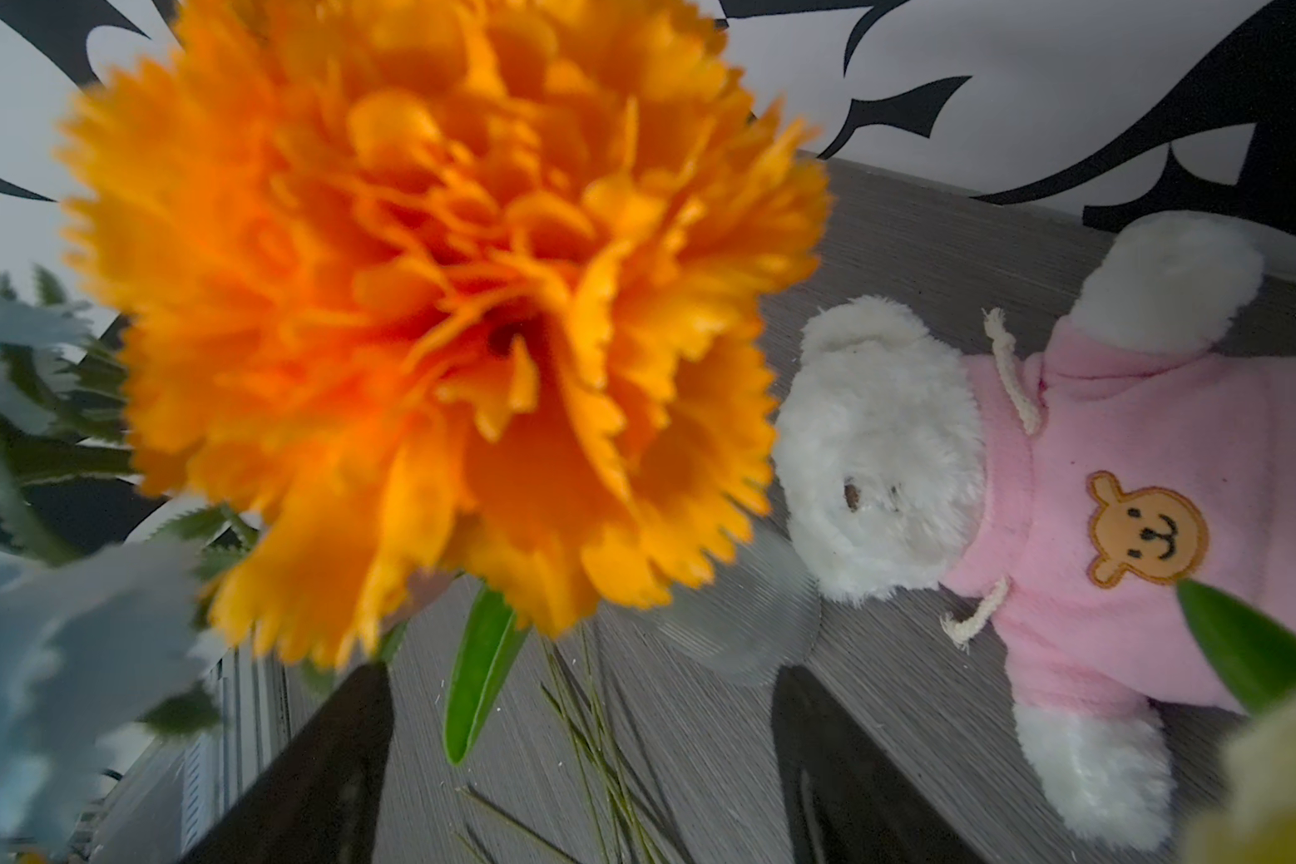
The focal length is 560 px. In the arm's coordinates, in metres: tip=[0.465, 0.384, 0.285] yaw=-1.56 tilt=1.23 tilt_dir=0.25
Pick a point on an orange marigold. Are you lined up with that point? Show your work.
Orange marigold: pixel (447, 214)
Spot straight below the gripper: (911, 808)
Gap right in the image ≈ 0.031 m, ignoring height (the point only appears left of the landing spot because of the viewpoint)
Gap up in the image ≈ 0.017 m
Image right, in the arm's axes = (cos(yaw), sin(yaw)) = (cos(-1.56), sin(-1.56)) = (0.011, -1.000)
Image up, in the arm's axes = (-sin(yaw), cos(yaw)) = (1.000, 0.011)
Move = gap right × image right + gap up × image up = 0.031 × (0.011, -1.000) + 0.017 × (1.000, 0.011) = (0.017, -0.031) m
New position = tip + move = (0.465, 0.384) + (0.017, -0.031) = (0.482, 0.353) m
Distance to move = √(0.017² + (-0.031)²) = 0.035 m
Lined up (within 0.02 m)? 0.035 ≥ 0.02, so no
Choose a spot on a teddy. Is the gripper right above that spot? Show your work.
Teddy: pixel (1062, 481)
Spot straight below the gripper: (911, 808)
Gap right in the image ≈ 0.099 m
Gap up in the image ≈ 0.086 m
Image right, in the arm's axes = (cos(yaw), sin(yaw)) = (cos(-1.56), sin(-1.56)) = (0.011, -1.000)
Image up, in the arm's axes = (-sin(yaw), cos(yaw)) = (1.000, 0.011)
Move = gap right × image right + gap up × image up = 0.099 × (0.011, -1.000) + 0.086 × (1.000, 0.011) = (0.087, -0.098) m
New position = tip + move = (0.465, 0.384) + (0.087, -0.098) = (0.552, 0.286) m
Distance to move = √(0.087² + (-0.098)²) = 0.131 m
Lined up (within 0.02 m)? 0.131 ≥ 0.02, so no
